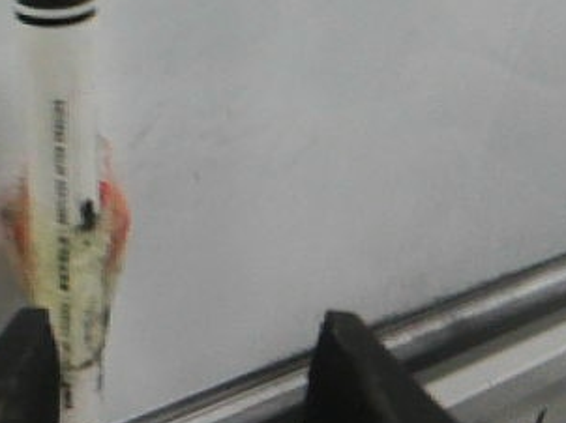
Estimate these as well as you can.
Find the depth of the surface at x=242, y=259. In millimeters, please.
About 246 mm from the camera.
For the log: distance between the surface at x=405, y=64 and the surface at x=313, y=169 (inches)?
Around 1.5 in.
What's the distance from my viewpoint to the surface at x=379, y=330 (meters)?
Close to 0.311 m.
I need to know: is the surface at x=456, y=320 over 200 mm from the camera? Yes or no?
yes
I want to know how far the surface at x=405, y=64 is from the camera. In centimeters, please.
It's roughly 24.8 cm from the lens.
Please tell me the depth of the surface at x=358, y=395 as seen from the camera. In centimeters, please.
Depth: 9.7 cm.
